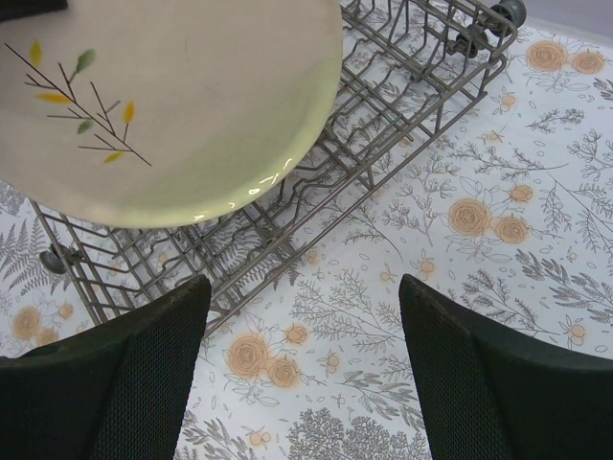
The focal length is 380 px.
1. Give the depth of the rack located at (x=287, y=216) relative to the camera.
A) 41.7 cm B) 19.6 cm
A) 41.7 cm
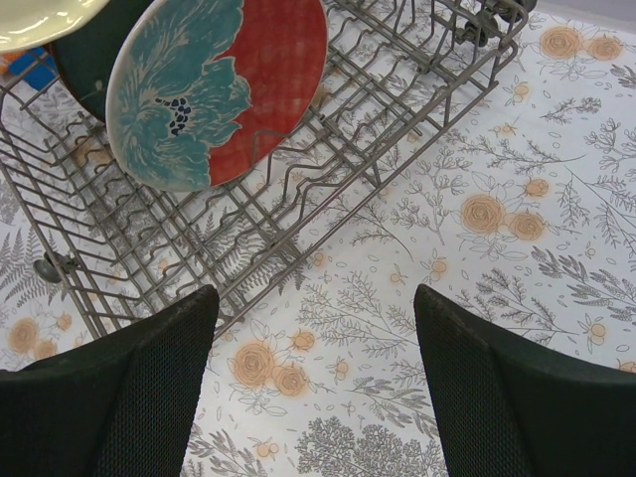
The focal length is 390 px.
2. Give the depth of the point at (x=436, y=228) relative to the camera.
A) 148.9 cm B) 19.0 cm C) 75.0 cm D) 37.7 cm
D) 37.7 cm
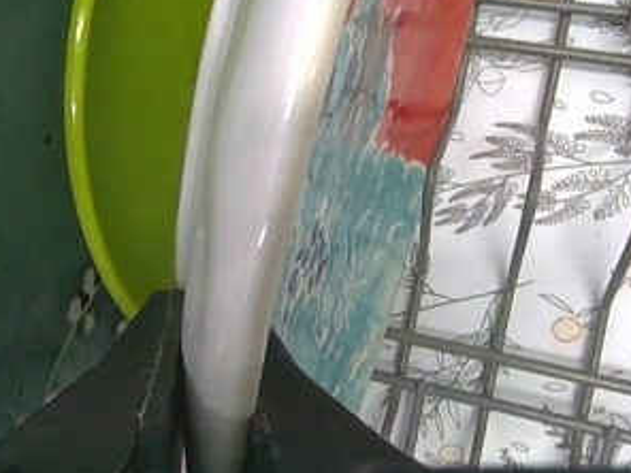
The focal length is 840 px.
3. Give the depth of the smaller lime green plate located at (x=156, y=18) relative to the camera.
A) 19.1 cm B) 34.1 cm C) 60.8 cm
A) 19.1 cm
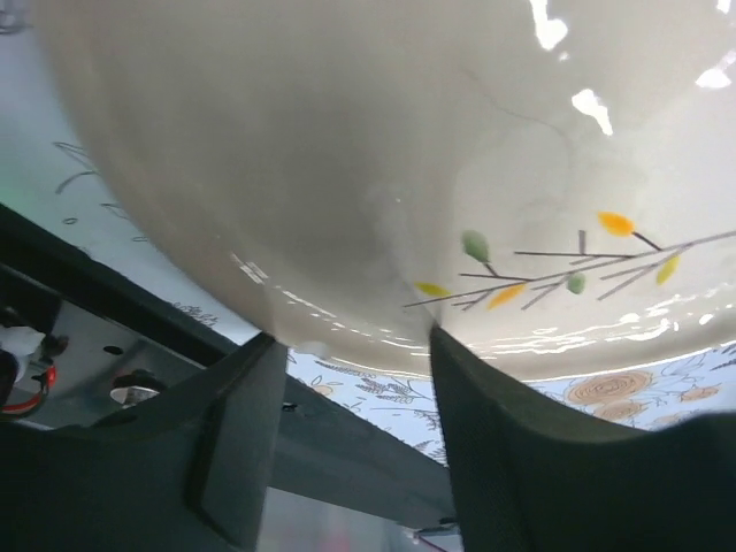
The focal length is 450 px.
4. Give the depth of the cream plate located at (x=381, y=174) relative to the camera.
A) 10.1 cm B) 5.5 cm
A) 10.1 cm
